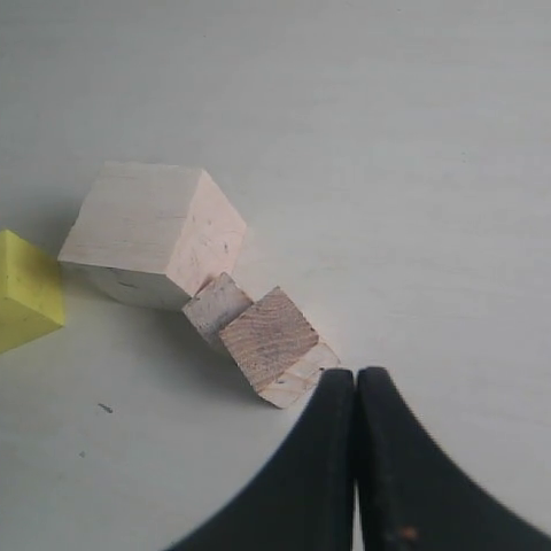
Splitting the picture with one vertical line so the large cube @ (22, 280) and the pale wooden cube @ (157, 232) land on different sides, which side gets the pale wooden cube @ (157, 232): left or right?
right
From the wrist camera's view, which side of the pale wooden cube @ (157, 232) faces away from the gripper: right or left?
left
Poking the large cube @ (22, 280) so it moves toward the image's vertical centre line: left or right side?
left
